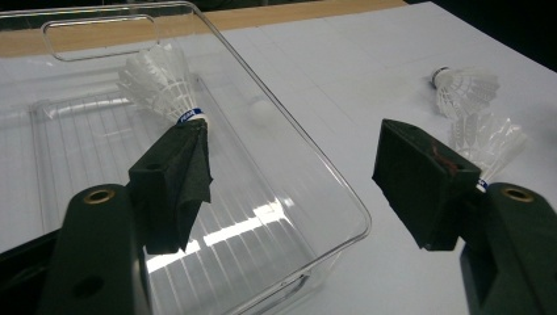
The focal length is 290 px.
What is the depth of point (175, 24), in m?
0.273
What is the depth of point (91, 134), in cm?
24.1
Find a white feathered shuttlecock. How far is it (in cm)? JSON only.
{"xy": [155, 78], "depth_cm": 23.0}
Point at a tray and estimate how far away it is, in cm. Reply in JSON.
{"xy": [285, 215], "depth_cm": 21.9}
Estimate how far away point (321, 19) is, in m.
0.458
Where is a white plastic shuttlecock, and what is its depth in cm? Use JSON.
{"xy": [467, 87], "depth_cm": 33.2}
